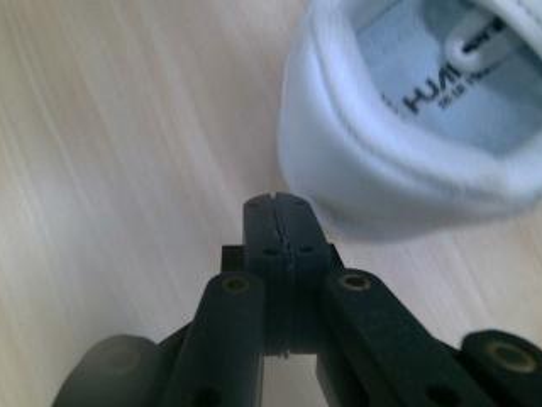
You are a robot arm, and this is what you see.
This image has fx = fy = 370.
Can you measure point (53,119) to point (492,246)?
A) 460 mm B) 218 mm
B)
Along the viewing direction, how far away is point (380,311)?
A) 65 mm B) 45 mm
A)
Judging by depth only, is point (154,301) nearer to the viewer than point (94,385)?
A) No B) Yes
A)
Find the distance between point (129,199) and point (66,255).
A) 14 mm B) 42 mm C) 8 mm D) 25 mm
B)
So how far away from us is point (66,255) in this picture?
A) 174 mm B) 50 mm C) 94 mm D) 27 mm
A)
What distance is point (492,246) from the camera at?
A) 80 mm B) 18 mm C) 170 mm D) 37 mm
C)
